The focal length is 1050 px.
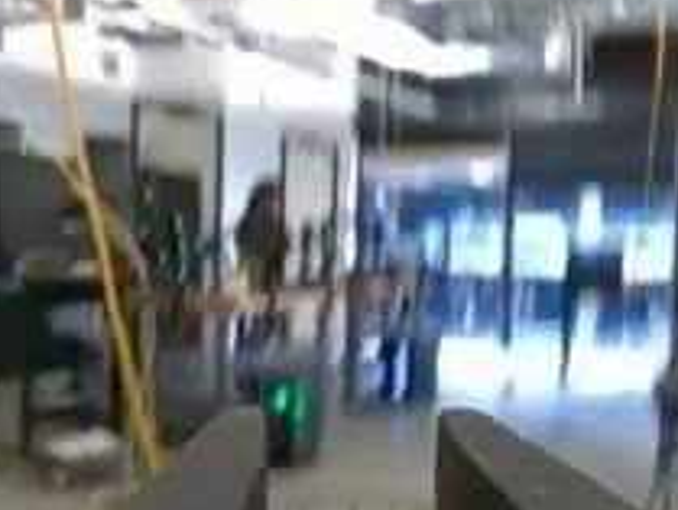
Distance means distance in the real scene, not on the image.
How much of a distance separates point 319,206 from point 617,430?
1.931 meters

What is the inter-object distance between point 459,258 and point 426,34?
1.215m

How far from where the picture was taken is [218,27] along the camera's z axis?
5.704 m

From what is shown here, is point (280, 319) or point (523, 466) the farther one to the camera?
point (280, 319)

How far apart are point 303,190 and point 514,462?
5663mm

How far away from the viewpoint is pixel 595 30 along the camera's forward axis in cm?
572.5

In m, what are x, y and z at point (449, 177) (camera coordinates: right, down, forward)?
(0.575, -0.415, 5.736)

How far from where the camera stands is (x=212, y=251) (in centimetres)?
570.2

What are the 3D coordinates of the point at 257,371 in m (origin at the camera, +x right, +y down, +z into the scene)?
(-0.423, 0.594, 5.325)

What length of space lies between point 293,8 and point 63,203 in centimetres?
166.6

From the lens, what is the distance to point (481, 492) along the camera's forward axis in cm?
8.9

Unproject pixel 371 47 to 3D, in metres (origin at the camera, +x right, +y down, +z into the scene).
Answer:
(0.160, -1.116, 5.733)

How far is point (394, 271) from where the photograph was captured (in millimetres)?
5751

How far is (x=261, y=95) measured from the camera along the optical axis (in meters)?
5.714

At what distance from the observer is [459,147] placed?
18.815ft

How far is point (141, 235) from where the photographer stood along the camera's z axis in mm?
5641

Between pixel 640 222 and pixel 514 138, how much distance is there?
0.791 meters

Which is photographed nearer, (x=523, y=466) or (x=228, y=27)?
(x=523, y=466)

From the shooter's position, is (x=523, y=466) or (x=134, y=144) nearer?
(x=523, y=466)

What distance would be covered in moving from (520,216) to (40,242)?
8.607 feet

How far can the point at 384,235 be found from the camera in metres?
5.750
